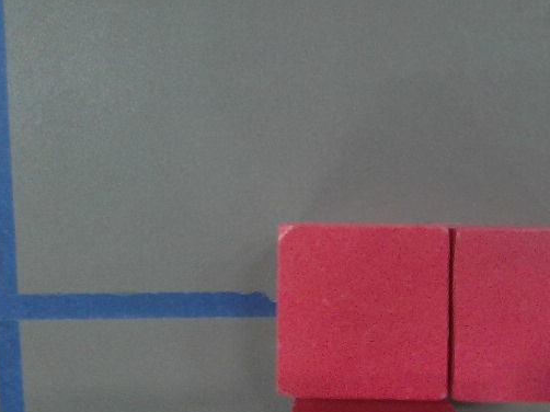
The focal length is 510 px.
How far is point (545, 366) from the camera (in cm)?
14.6
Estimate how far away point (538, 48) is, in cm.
19.1
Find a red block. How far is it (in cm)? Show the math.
Position in the image: (542, 295)
Edges: (540, 400), (542, 228)
Apparent span = sqrt((542 - 540)^2 + (400 - 228)^2) = 172 px
Actual span: about 4.9 cm
Depth = focal length * actual span / apparent span = 510 * 4.9 / 172 = 14.5 cm
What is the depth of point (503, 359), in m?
0.15
